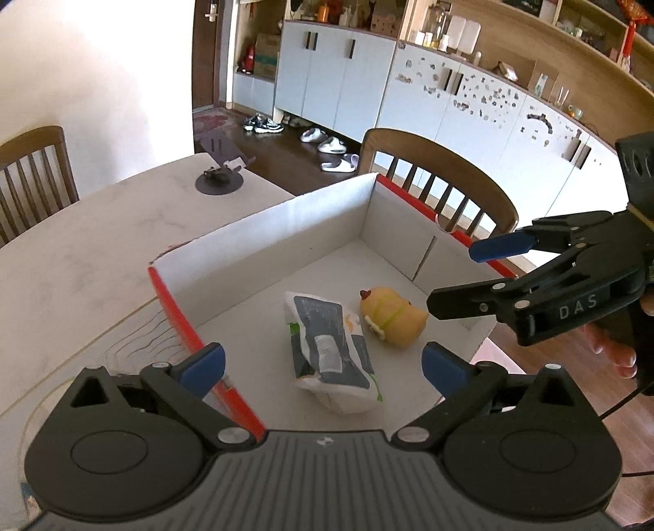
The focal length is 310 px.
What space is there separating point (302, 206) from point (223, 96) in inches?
119.72

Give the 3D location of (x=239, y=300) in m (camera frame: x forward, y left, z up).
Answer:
(0.330, 0.093, -0.030)

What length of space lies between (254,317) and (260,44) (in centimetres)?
270.6

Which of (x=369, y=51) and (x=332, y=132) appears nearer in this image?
(x=369, y=51)

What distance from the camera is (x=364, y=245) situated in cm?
43.2

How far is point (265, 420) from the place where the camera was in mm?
252

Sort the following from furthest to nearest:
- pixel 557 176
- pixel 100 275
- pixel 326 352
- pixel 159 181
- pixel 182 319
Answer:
pixel 557 176, pixel 159 181, pixel 100 275, pixel 326 352, pixel 182 319

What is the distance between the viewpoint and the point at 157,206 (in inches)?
16.72

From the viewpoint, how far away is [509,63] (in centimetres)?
130.3

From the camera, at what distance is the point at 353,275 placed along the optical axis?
15.41 inches

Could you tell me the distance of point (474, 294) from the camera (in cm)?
16.3

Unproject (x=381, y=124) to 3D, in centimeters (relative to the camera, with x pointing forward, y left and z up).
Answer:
(186.7, -38.9, 99.7)

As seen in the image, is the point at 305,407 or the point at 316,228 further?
the point at 316,228

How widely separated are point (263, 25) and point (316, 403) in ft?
9.873

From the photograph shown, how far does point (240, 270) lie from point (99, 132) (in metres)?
1.047

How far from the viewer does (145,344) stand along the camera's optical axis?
0.280m

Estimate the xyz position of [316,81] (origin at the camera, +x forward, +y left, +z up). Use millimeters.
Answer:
(1975, 56, 1431)

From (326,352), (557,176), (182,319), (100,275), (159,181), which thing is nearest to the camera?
(182,319)

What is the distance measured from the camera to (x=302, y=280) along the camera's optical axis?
371mm

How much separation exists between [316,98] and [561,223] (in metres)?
2.299

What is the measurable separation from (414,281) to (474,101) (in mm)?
1575

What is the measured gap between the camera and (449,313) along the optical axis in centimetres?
17.7

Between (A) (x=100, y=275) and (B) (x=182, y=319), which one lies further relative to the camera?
(A) (x=100, y=275)
